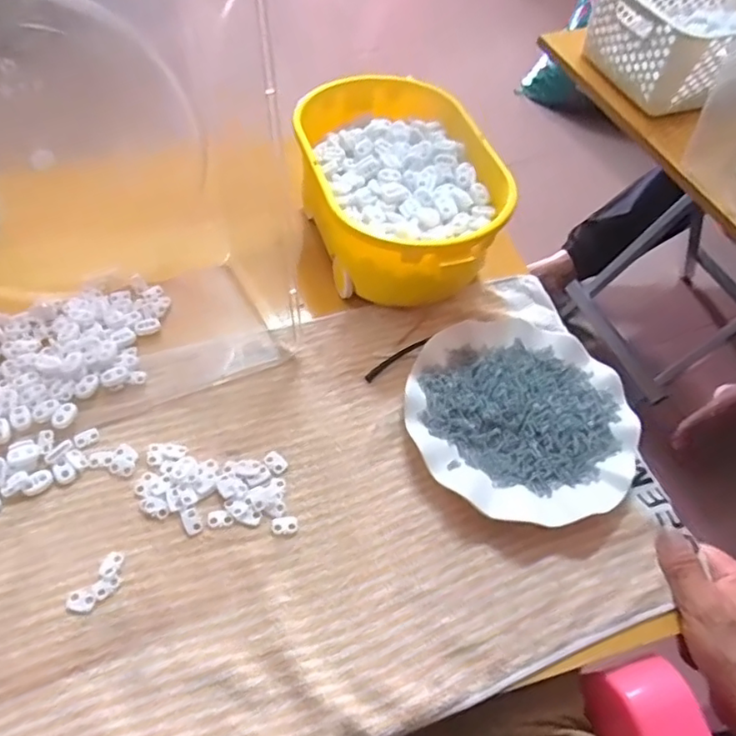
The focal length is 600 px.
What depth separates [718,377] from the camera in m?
1.232

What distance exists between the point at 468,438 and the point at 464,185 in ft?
0.774

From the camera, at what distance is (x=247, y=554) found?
0.427 meters

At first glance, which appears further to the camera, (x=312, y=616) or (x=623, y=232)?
(x=623, y=232)

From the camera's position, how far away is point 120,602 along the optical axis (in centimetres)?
40.1

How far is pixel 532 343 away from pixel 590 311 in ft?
2.447

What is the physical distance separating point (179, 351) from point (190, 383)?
0.033 meters

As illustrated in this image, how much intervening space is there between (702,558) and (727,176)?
480mm

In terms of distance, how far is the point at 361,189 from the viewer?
1.797 feet

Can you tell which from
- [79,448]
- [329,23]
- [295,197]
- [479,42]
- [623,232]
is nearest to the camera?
[79,448]

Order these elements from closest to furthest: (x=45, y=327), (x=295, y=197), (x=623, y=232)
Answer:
(x=45, y=327) → (x=295, y=197) → (x=623, y=232)

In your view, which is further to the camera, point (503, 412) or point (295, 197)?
point (295, 197)

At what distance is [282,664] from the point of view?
388mm

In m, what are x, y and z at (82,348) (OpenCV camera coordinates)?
(-0.239, -0.016, 0.496)

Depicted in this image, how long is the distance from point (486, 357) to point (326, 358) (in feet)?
0.454

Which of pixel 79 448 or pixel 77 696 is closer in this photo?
pixel 77 696

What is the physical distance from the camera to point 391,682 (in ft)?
1.280

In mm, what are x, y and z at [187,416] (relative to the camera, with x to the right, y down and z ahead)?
(-147, 39, 485)

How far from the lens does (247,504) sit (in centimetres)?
44.4

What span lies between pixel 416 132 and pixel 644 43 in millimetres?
384

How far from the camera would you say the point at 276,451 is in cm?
47.2

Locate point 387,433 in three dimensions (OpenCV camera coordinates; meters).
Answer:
(0.015, 0.053, 0.489)

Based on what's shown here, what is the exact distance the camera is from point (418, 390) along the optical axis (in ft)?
1.618
